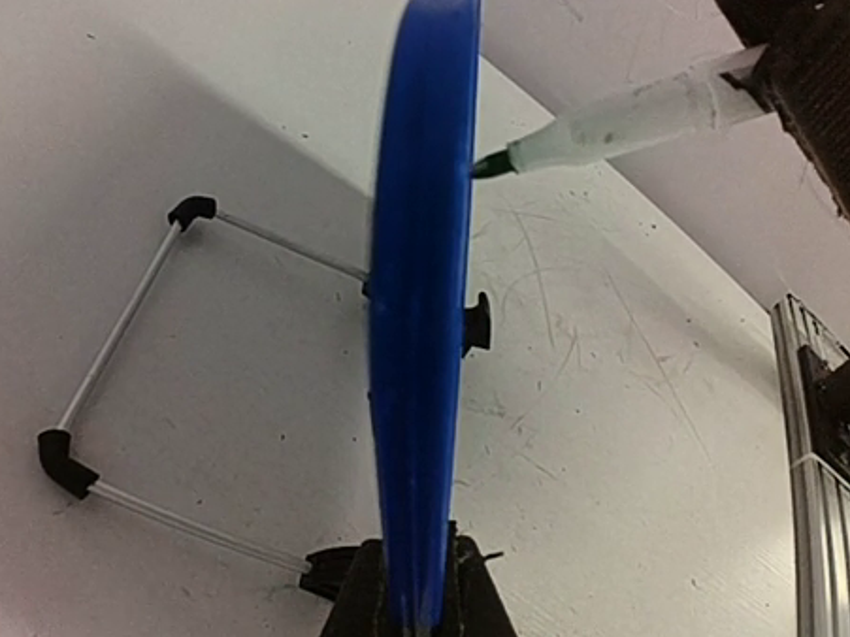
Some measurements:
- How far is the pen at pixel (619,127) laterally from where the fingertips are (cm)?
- I'd say 2.7 cm to the right.
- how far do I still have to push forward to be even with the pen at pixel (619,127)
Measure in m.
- 0.020 m in the pointing direction.
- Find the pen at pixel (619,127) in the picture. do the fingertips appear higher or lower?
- In the picture, the fingertips appear lower than the pen at pixel (619,127).
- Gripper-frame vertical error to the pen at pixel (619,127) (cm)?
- The gripper should go 6.4 cm up.
